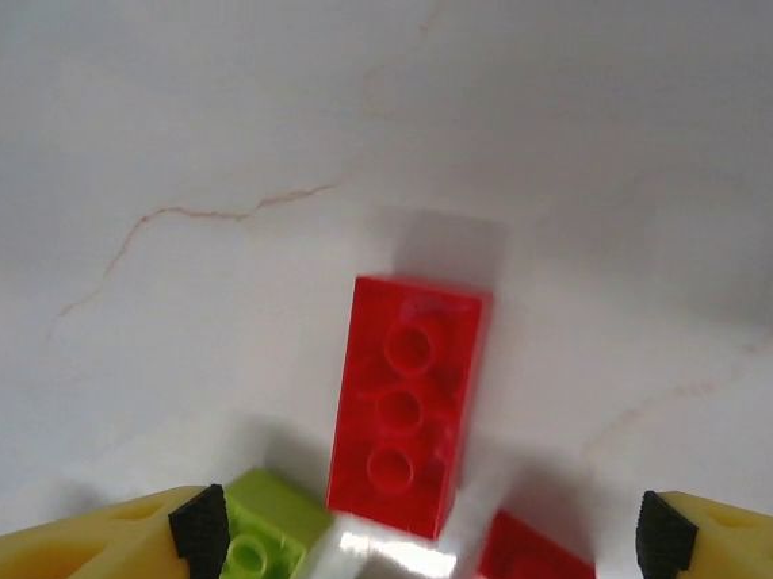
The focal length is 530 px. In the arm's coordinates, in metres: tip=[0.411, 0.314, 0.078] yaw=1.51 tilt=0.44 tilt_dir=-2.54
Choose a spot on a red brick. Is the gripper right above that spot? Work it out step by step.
Red brick: pixel (406, 405)
Spot straight below the gripper: (489, 420)
Gap right in the picture: about -0.018 m
Gap up in the picture: about 0.008 m
Picture right, in the arm's axes = (cos(yaw), sin(yaw)) = (cos(1.51), sin(1.51)) = (0.061, 0.998)
Picture up, in the arm's axes = (-sin(yaw), cos(yaw)) = (-0.998, 0.061)
Move = gap right * picture right + gap up * picture up = -0.018 * (0.061, 0.998) + 0.008 * (-0.998, 0.061) = (-0.009, -0.017) m
Target = tip + move = (0.411, 0.314) + (-0.009, -0.017) = (0.402, 0.297) m
Distance to move = sqrt((-0.009)^2 + (-0.017)^2) = 0.019 m
Lined up (within 0.02 m)? 0.019 < 0.02, so yes
